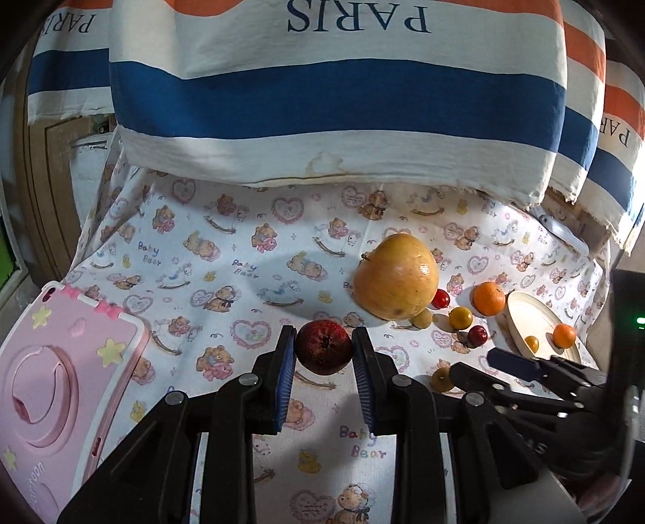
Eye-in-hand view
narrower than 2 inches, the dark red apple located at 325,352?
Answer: Yes
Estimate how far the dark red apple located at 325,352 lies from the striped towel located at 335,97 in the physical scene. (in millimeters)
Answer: Estimated: 179 millimeters.
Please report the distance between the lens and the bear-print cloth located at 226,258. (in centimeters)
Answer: I'd estimate 27.9 centimeters.
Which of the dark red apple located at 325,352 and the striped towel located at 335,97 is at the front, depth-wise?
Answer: It looks like the dark red apple is nearer.
